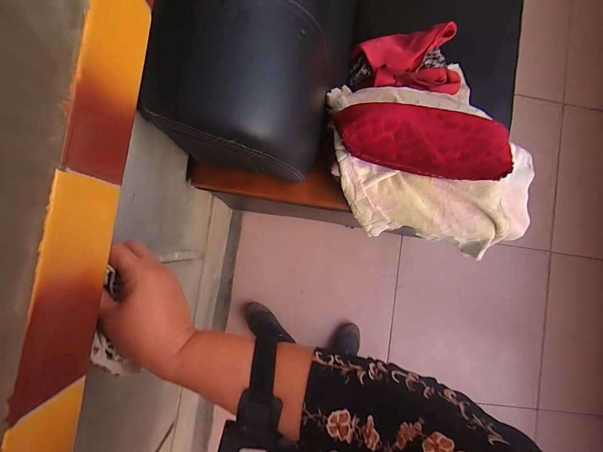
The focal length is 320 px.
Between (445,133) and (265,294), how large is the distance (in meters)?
0.897

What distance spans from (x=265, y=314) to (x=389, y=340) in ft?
1.675

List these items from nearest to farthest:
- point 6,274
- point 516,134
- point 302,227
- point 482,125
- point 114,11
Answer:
point 6,274 < point 114,11 < point 482,125 < point 302,227 < point 516,134

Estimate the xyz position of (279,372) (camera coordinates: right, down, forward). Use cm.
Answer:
(-1.8, 12.3, 27.0)

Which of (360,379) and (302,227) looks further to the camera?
(302,227)

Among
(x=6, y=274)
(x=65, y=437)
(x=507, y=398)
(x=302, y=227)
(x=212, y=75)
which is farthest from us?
(x=507, y=398)

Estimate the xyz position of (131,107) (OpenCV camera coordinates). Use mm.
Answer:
(-138, -96, 262)

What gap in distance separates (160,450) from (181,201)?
60.8 centimetres

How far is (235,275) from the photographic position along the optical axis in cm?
122.7

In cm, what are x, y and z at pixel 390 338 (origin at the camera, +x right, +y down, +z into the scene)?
(35.7, 45.0, 129.0)

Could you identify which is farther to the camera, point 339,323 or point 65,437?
point 339,323

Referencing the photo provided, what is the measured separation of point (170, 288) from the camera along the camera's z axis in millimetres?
300

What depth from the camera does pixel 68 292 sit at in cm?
21.9

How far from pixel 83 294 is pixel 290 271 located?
1025mm

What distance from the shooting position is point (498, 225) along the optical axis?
644 millimetres

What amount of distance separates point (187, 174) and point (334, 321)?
84.8cm

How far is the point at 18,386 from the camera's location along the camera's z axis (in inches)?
7.30

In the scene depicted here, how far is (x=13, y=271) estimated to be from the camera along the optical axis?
0.184m

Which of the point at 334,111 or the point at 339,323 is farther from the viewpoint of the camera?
the point at 339,323

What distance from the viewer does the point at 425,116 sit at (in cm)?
55.7

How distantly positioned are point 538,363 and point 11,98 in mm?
1843

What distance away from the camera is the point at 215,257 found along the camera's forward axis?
1.019m

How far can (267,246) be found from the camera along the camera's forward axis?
1.250 metres
